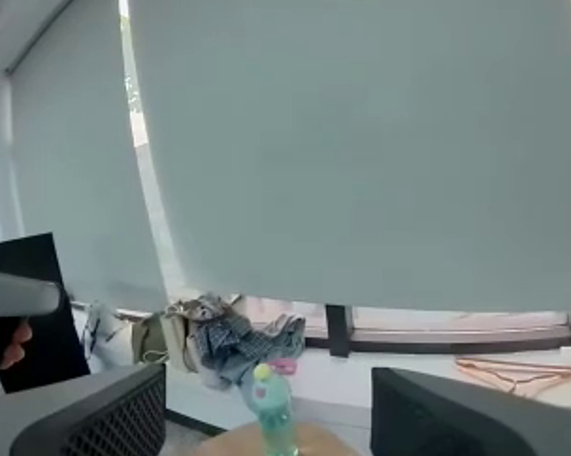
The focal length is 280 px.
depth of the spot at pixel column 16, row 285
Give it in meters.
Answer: Roughly 0.141 meters from the viewpoint.
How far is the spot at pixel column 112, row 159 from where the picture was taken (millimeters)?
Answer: I'd say 1316 millimeters.
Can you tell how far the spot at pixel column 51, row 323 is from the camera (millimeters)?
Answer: About 972 millimeters from the camera.
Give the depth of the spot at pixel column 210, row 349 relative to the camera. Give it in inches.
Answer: Roughly 34.7 inches from the viewpoint.
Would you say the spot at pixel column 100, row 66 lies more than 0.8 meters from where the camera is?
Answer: Yep
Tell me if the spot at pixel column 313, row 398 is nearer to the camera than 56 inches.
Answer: Yep
